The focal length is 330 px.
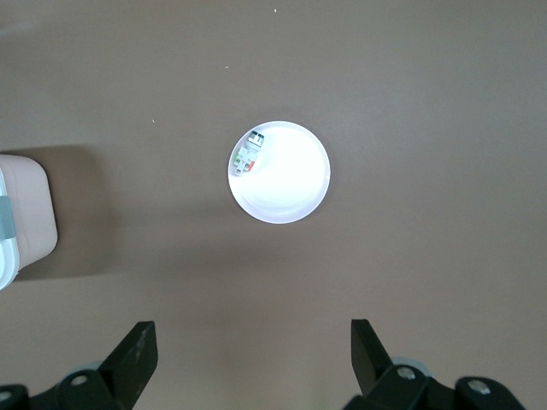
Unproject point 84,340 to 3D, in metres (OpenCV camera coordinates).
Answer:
(-0.396, 0.278, 0.678)

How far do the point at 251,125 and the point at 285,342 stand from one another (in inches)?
16.97

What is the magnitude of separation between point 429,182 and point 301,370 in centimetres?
44.6

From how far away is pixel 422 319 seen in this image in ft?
2.106

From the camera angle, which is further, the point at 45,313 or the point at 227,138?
the point at 45,313

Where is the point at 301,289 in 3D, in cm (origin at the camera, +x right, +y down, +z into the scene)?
(5.0, 16.1, 64.4)

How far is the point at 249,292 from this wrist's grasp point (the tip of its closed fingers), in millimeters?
499

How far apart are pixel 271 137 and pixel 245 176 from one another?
0.086 metres

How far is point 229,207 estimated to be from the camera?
0.629 m

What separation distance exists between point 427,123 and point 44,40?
2.351ft

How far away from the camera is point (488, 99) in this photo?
583 millimetres

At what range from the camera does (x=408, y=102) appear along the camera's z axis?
1.935 ft

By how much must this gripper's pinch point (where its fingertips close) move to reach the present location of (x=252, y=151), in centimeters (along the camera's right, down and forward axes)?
(-2.9, -15.6, 41.8)

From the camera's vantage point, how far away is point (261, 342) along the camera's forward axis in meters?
0.662

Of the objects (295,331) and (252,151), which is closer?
(252,151)

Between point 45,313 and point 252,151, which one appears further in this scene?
point 45,313

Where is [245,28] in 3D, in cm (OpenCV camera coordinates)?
(-5.3, -31.6, 58.5)

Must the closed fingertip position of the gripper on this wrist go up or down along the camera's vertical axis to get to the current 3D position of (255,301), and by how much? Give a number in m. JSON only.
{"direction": "down", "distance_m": 0.127}

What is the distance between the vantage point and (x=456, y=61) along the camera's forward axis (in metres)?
0.577

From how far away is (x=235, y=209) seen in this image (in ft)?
2.063

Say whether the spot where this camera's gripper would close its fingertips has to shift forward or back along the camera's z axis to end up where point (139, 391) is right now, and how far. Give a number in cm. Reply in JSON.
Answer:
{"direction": "back", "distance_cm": 3.5}

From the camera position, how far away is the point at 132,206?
63.6 cm

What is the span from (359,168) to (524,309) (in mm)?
422

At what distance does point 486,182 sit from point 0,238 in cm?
81.3

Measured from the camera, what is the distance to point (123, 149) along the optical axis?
622mm
